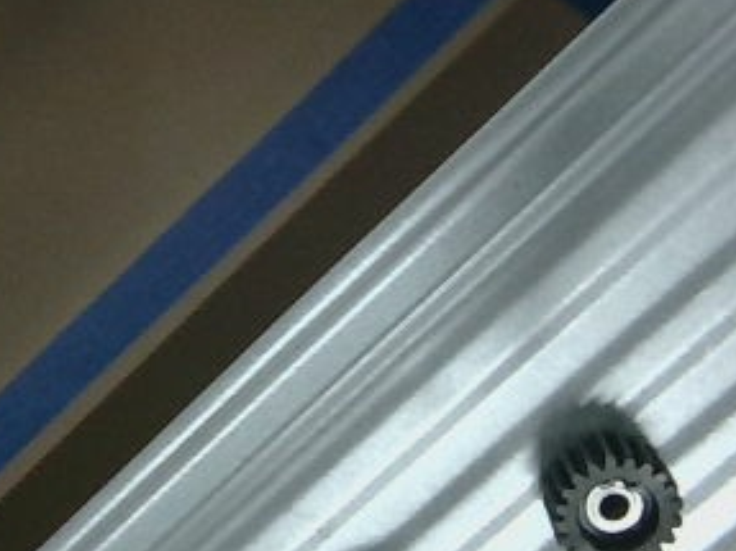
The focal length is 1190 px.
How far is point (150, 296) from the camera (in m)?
0.20
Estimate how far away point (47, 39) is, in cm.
19.3
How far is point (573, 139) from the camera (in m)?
0.19
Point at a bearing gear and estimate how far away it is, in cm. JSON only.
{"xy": [609, 490], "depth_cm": 19.7}
